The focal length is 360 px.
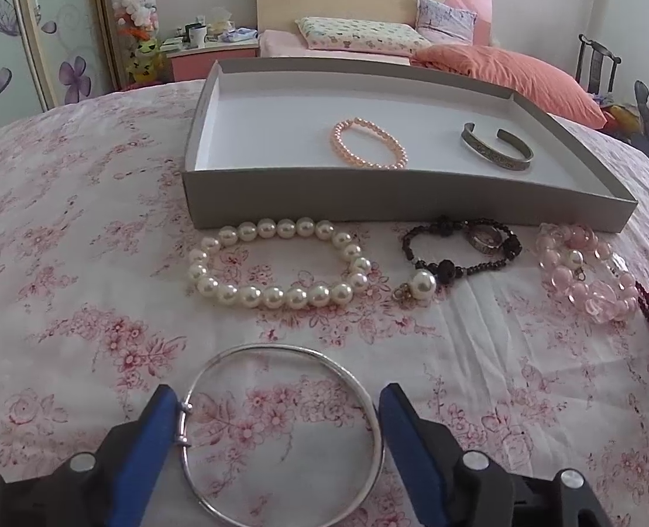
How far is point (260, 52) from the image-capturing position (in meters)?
1.57

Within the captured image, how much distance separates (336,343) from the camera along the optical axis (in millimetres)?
138

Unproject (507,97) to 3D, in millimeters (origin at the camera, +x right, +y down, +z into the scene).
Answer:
(214, -194, 345)

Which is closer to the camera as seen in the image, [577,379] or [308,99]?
[577,379]

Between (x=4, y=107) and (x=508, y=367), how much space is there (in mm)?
1421

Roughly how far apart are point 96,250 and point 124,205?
0.123ft

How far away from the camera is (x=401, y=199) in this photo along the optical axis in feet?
0.58

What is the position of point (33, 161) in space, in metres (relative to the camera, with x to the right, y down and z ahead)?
(-0.243, -0.097, 0.224)

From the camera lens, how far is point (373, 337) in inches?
5.55

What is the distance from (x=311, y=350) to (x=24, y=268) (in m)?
0.16

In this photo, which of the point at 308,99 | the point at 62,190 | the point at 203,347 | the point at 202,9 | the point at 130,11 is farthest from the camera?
the point at 202,9

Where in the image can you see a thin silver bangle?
(284, 440)

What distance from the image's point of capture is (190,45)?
152.1cm

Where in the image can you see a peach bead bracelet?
(369,144)

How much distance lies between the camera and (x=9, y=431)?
0.09 metres

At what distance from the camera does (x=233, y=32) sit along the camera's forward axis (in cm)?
162.1

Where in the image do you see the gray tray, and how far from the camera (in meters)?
(398, 200), 0.177 meters

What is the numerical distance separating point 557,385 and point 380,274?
0.10 meters

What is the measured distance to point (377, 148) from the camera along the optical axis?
0.24 meters

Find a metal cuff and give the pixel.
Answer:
(497,147)

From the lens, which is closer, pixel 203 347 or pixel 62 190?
pixel 203 347
